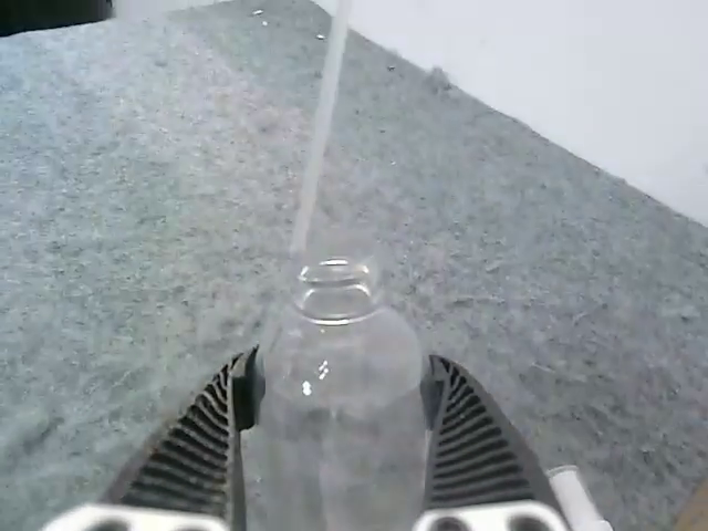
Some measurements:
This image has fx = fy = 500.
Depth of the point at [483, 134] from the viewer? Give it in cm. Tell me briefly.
Relative to the camera, the point at [483, 134] sits at a depth of 40.7 cm.
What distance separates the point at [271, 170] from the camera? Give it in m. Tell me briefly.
From the viewpoint of this photo, the point at [271, 170] is 0.341 m away.
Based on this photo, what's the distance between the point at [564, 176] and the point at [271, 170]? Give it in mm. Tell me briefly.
The real-world distance between the point at [564, 176] and the point at [271, 170] is approximately 221 mm.
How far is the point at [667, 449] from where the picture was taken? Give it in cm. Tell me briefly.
The camera is separated from the point at [667, 449] by 24.6 cm.
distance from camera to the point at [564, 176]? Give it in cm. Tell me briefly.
The point at [564, 176] is at a depth of 38.3 cm.
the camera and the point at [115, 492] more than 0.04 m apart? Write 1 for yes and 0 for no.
1
